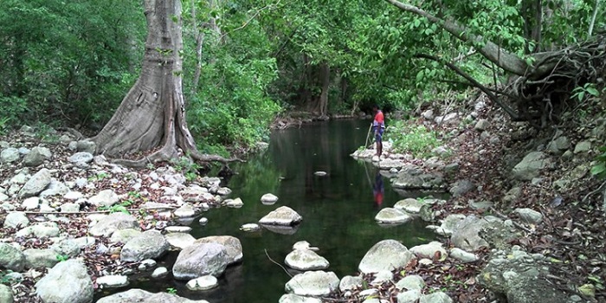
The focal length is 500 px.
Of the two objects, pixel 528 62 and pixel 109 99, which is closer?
pixel 528 62

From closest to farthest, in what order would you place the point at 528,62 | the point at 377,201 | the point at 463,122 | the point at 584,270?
the point at 584,270 < the point at 528,62 < the point at 377,201 < the point at 463,122

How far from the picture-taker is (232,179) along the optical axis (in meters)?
12.8

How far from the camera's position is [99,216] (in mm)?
7762

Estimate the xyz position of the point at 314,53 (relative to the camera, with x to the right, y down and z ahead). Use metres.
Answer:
(0.44, -3.68, 18.88)

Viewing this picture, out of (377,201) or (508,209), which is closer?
(508,209)

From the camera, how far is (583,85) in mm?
7797

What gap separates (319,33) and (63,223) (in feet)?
35.6

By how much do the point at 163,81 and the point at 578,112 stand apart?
8.61 m

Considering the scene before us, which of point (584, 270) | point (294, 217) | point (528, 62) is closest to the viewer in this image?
point (584, 270)

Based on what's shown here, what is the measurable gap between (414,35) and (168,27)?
6244mm

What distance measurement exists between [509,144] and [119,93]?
9240 millimetres

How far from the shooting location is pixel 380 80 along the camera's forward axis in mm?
9328

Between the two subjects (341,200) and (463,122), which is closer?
(341,200)

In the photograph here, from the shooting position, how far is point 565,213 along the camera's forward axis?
585 cm

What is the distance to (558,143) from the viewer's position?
771 cm

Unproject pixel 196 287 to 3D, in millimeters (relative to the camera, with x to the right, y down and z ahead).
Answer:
(-1210, 1543, 5703)

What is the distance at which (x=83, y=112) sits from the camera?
42.6ft

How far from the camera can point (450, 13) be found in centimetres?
716

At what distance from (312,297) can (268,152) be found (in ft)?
44.6

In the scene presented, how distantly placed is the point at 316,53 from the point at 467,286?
1447 cm

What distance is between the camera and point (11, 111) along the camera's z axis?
10.8 meters

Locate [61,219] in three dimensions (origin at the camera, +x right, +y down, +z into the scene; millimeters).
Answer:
(-3561, 1004, 7445)
